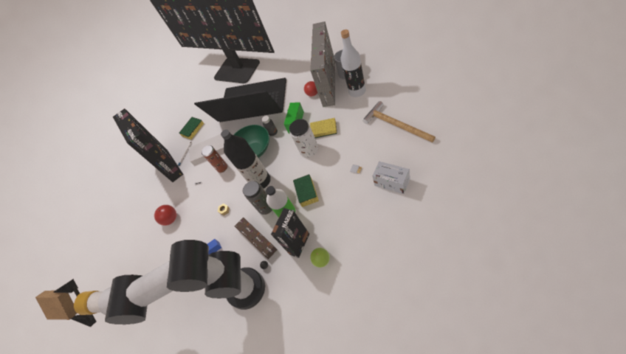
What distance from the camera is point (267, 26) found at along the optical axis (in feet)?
6.447

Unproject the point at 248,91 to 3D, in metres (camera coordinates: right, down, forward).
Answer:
(-0.314, -0.418, 1.697)

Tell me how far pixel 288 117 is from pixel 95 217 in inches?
37.65

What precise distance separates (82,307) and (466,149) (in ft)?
4.329

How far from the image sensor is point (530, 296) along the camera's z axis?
3.148ft

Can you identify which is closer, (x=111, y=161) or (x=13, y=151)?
(x=111, y=161)

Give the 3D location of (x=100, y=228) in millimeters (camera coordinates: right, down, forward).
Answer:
(-907, 222, 1494)

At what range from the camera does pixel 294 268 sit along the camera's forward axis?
3.866 ft

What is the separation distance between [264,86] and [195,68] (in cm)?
51.0

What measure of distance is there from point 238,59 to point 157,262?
3.436 ft

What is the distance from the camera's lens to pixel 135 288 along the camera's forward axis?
0.943 metres

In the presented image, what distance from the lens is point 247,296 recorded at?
113.1 cm

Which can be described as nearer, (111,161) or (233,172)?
(233,172)

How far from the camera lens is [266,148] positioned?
142.6 cm

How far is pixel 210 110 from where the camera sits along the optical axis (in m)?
1.520

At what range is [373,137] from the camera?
1.376 m

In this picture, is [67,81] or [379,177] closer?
[379,177]
